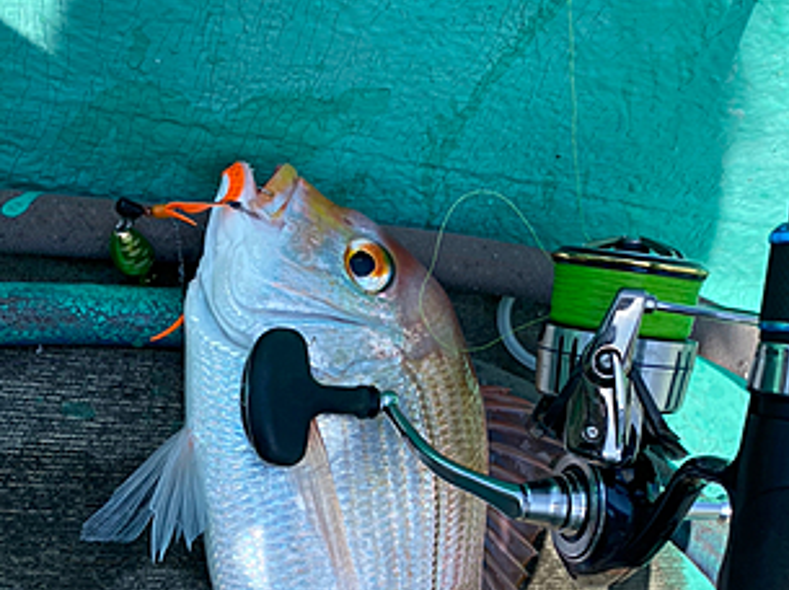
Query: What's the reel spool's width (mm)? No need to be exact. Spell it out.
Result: forty-seven millimetres
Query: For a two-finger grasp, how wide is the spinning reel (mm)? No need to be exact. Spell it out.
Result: one hundred thirty millimetres
